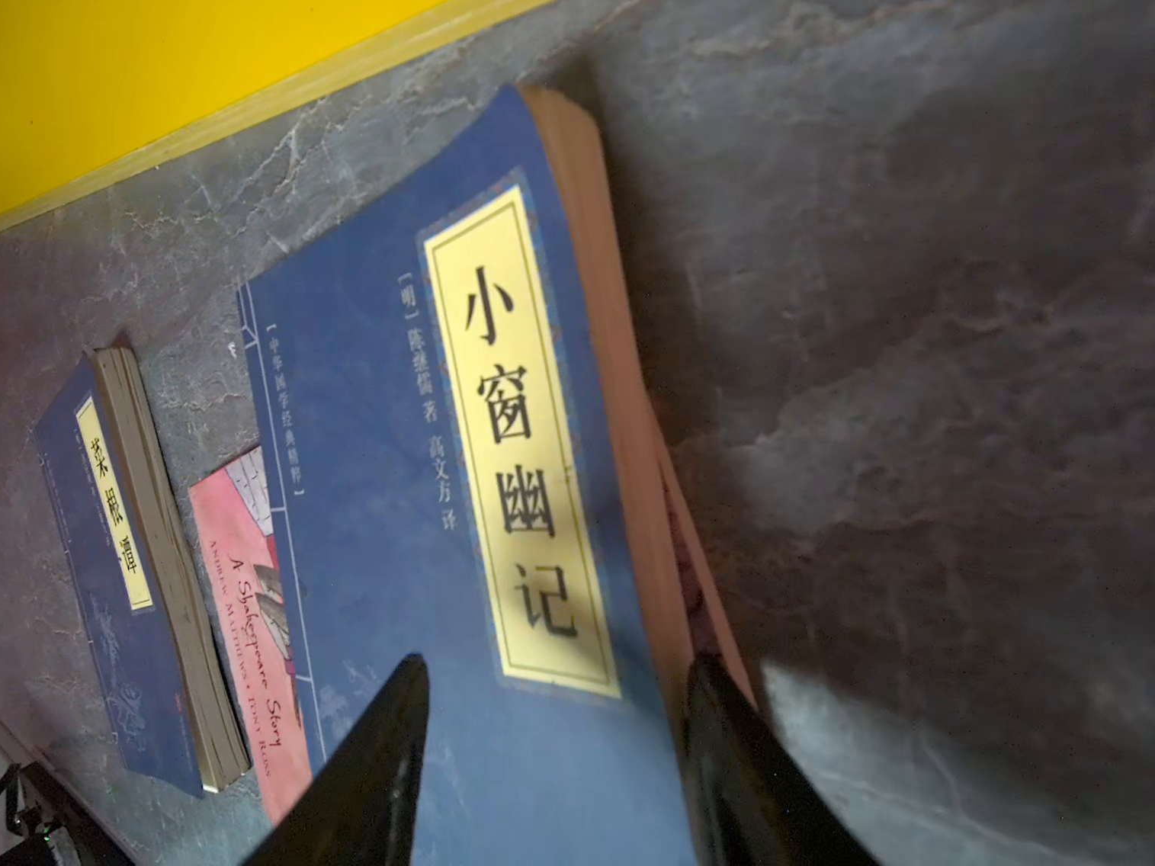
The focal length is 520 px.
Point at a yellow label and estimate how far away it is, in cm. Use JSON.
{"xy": [550, 616], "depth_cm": 10.2}
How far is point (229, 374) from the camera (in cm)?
19.4
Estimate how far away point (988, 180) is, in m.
0.077
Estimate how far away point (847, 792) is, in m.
0.098
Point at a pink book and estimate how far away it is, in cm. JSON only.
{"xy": [229, 495], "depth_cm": 19.3}
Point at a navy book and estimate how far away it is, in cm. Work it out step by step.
Pixel: (123, 607)
Edge pixels: (64, 386), (168, 782)
Apparent span = √((168 − 64)² + (782 − 386)²) = 409 px
Real span ≈ 18.3 cm
Distance from the camera = focal length × real span / apparent span = 520 × 18.3 / 409 = 23.3 cm
